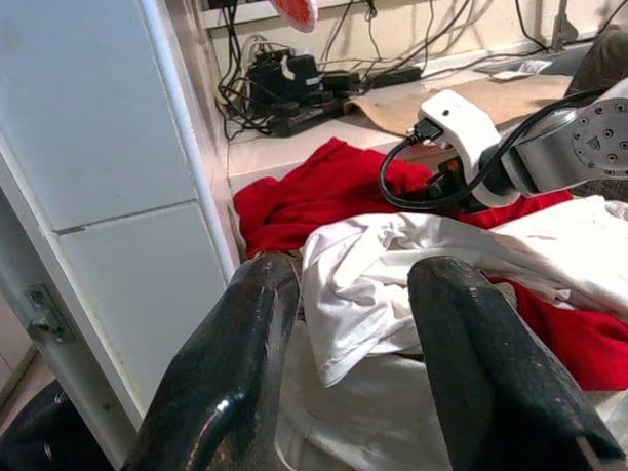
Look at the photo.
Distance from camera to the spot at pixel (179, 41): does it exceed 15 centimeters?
yes

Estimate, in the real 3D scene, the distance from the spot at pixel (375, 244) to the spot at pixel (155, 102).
approximately 19.6 centimeters

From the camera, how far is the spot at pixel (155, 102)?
approximately 29.8 centimeters

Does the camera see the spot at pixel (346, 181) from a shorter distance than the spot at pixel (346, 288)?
no

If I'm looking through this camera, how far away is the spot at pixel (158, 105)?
approximately 29.9 centimeters

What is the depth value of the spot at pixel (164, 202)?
approximately 33.3 centimeters

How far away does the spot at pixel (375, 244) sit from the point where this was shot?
approximately 33.5 centimeters

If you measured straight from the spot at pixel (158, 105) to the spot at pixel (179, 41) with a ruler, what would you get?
approximately 7.6 centimeters

